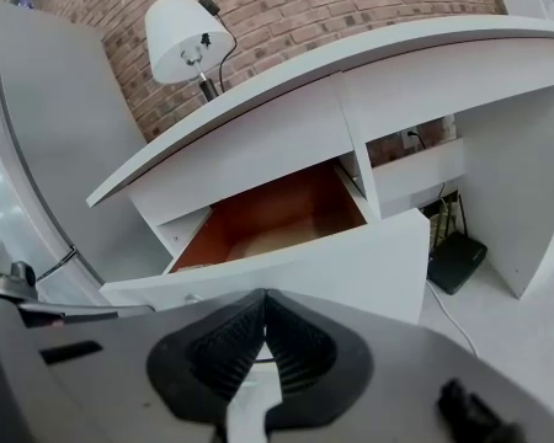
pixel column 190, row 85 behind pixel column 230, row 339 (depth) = 492 millimetres.
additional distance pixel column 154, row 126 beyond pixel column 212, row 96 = 274 millimetres.
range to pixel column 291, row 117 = 160 millimetres.
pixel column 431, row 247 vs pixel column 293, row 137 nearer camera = Pixel column 293, row 137.
